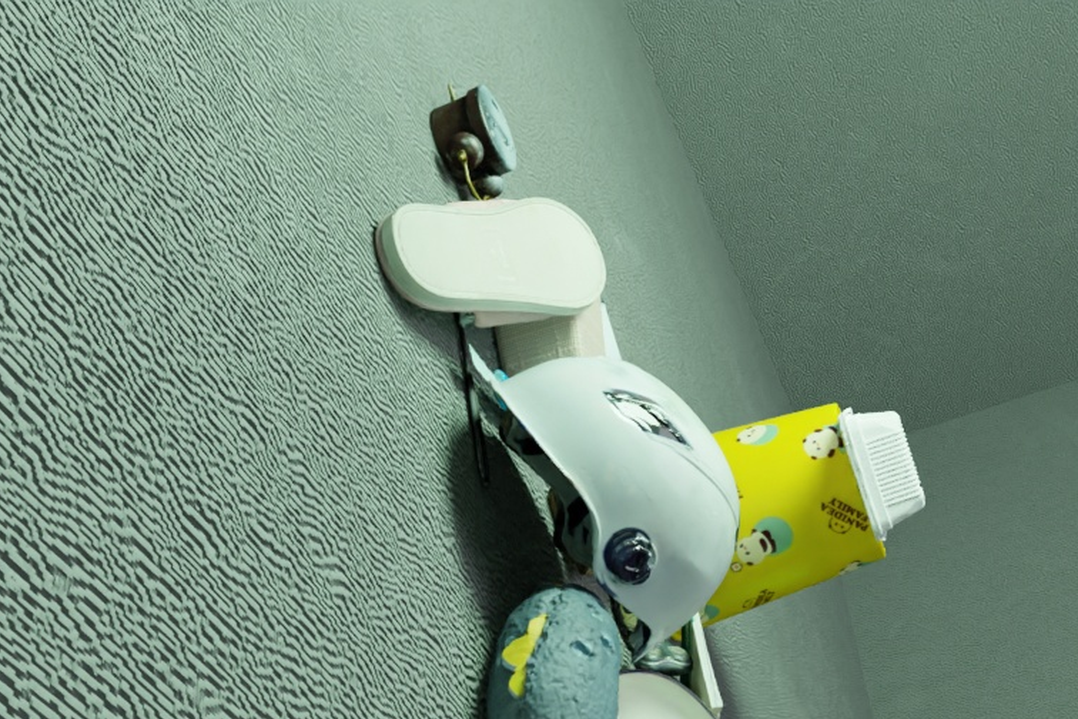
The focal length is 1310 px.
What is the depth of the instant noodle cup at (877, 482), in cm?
139.0
